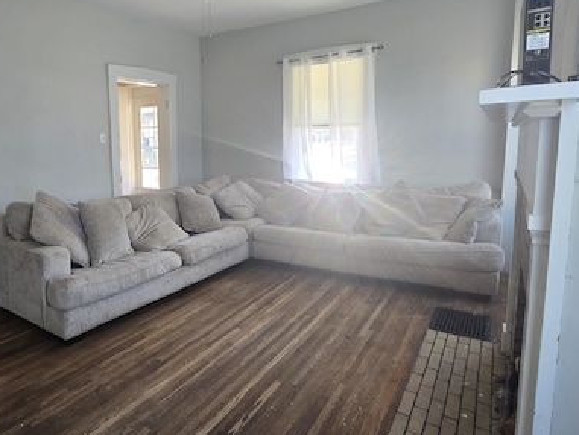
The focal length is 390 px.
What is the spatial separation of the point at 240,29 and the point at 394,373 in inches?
182

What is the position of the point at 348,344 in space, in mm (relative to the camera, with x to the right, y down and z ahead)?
(345, 809, 2698)

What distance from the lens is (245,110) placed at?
213 inches

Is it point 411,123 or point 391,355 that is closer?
point 391,355

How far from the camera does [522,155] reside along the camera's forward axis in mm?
2813

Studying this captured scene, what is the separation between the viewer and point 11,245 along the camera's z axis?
2575 mm

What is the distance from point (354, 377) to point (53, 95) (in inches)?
142

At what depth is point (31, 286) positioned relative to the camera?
2.49 meters

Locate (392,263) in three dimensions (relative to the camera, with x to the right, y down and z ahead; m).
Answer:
(0.87, 0.40, 3.76)

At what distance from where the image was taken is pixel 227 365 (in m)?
2.35

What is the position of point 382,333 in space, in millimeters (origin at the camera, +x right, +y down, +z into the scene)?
(586, 776, 2869)

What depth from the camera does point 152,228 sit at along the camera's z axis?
11.2ft

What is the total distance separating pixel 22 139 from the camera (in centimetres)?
328

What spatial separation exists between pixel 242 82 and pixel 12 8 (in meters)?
2.89

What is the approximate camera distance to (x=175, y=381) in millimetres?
2167

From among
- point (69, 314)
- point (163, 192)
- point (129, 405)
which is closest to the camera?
point (129, 405)

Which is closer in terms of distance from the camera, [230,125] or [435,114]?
[435,114]

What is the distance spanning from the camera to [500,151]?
4.29 metres

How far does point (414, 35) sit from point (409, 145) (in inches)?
45.4

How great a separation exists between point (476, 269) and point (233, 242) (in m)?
2.08

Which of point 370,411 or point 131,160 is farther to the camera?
point 131,160

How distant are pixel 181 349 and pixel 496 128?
367 centimetres

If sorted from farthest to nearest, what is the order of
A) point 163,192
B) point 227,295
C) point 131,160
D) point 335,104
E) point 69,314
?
point 131,160 > point 335,104 > point 163,192 > point 227,295 > point 69,314
